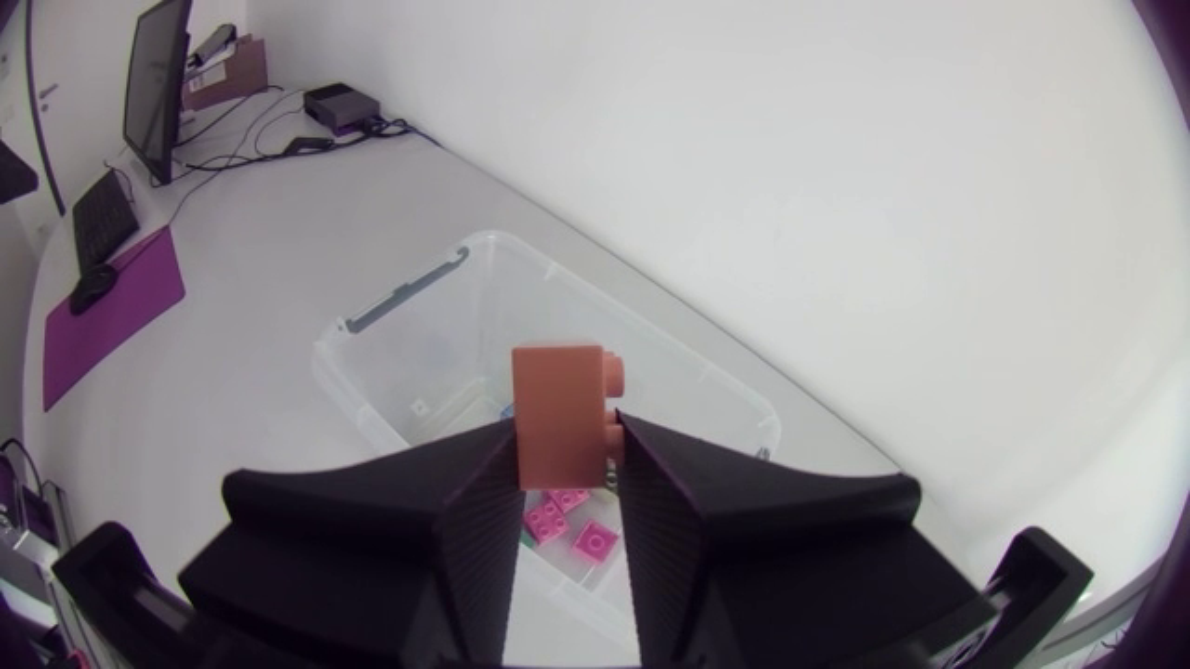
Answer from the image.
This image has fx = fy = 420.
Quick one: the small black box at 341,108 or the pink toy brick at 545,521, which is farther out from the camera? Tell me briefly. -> The small black box is deeper.
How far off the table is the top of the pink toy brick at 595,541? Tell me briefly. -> It reaches 1.1 inches.
